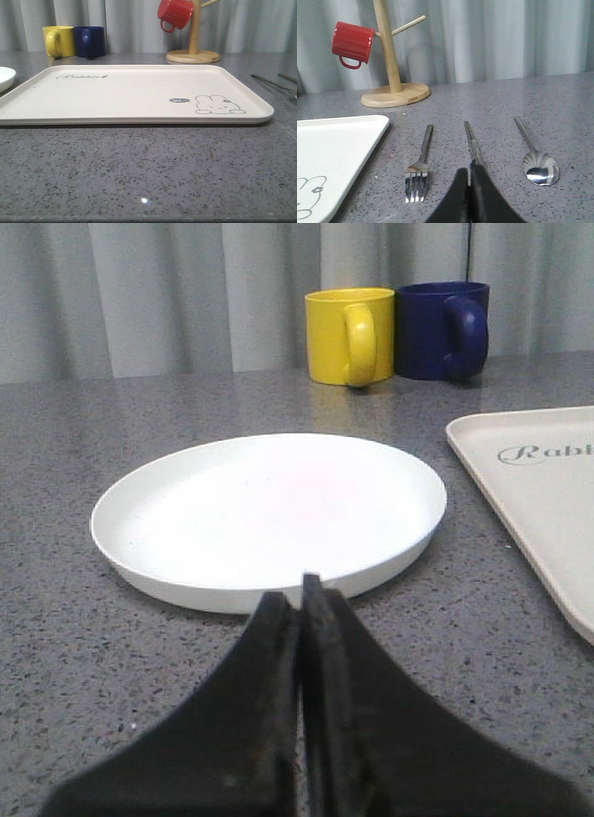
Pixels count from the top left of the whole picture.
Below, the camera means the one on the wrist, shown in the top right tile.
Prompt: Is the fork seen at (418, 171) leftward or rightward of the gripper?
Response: left

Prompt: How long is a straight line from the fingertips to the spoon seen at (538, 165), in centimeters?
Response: 20

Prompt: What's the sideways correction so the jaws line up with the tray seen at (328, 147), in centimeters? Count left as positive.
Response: 20

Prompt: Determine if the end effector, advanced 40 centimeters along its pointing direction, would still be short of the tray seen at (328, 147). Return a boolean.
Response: false

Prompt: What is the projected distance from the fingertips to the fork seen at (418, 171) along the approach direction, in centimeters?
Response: 15

